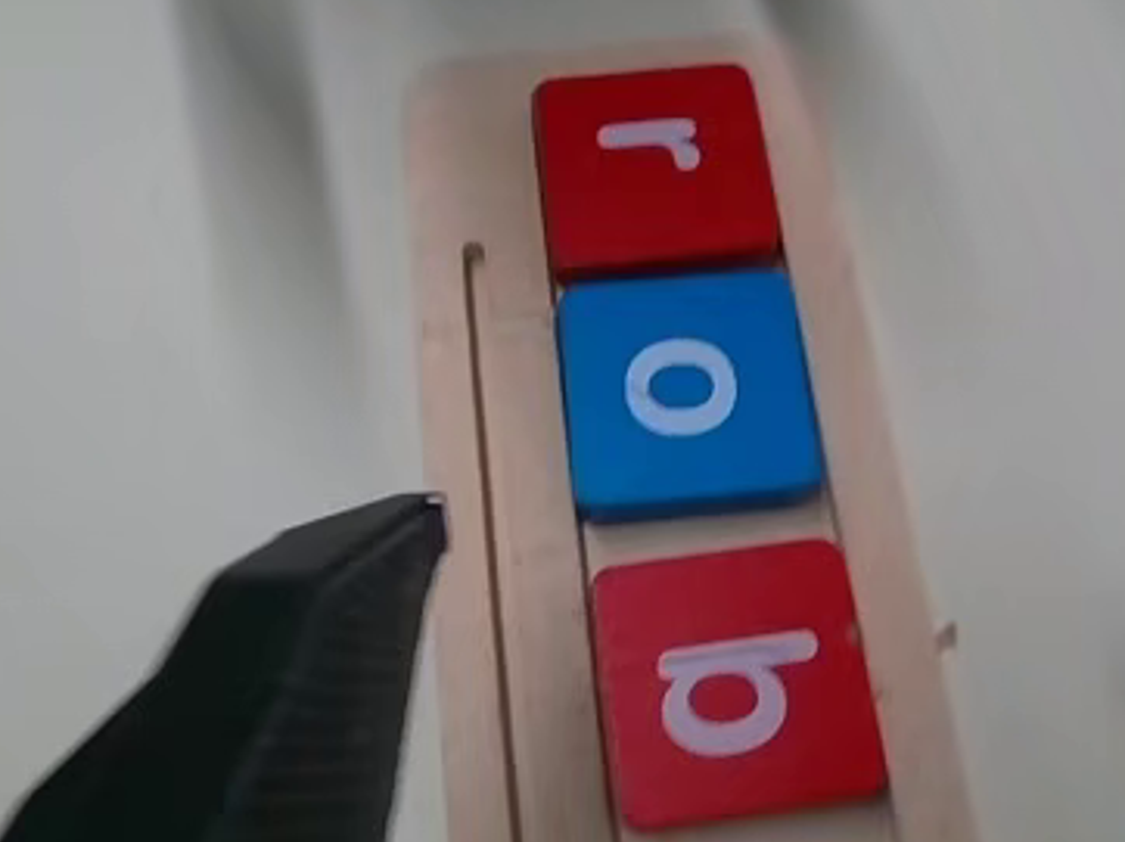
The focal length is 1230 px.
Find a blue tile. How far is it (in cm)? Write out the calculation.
Position in the image: (682, 368)
Endpoints: (567, 407), (805, 381)
Size in the image = √((805 − 567)² + (407 − 381)²) = 239 px
Actual size ≈ 2.8 cm
Distance = focal length × actual size ÷ size in the image = 1230 × 2.8 ÷ 239 = 14.4 cm
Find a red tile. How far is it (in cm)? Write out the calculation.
Position in the image: (731, 663)
Endpoints: (604, 703), (865, 665)
Size in the image = √((865 − 604)² + (703 − 665)²) = 264 px
Actual size ≈ 2.8 cm
Distance = focal length × actual size ÷ size in the image = 1230 × 2.8 ÷ 264 = 13.0 cm
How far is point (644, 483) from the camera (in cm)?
13.7
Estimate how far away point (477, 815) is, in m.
0.13
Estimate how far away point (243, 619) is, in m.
0.07
